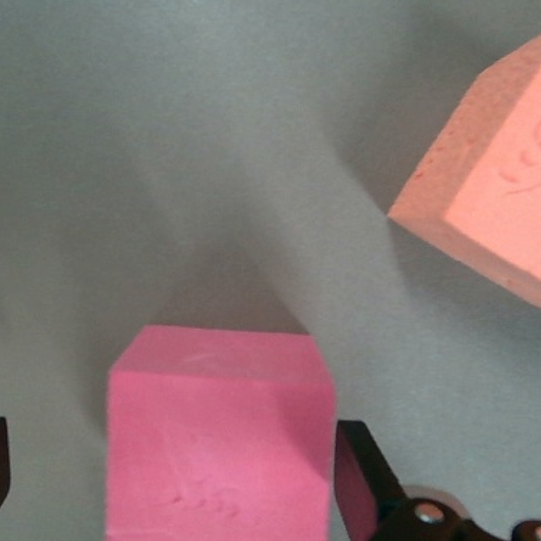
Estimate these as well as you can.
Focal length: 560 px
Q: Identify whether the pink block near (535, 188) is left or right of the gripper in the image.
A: Right.
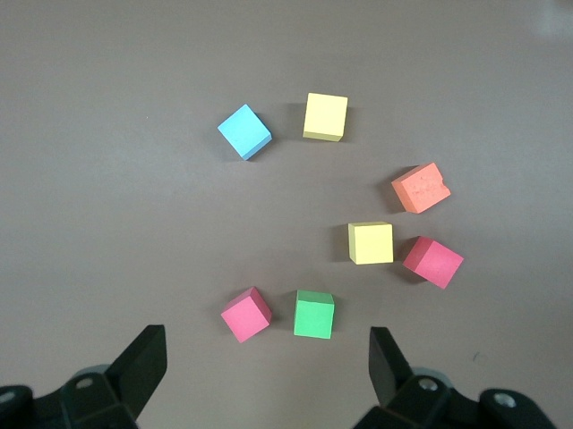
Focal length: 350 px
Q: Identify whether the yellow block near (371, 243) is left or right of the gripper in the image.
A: Right.
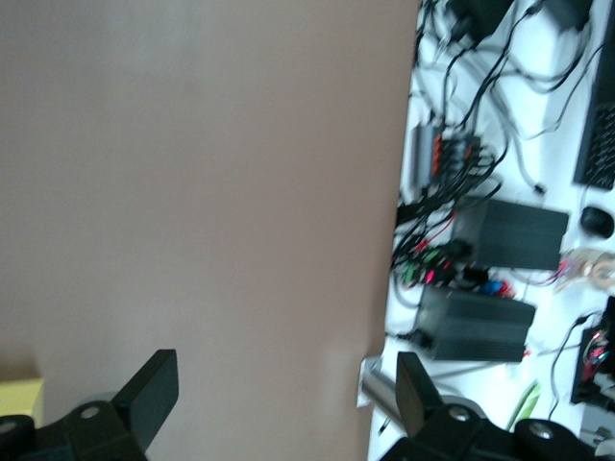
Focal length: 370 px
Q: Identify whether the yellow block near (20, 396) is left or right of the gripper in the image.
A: Left.
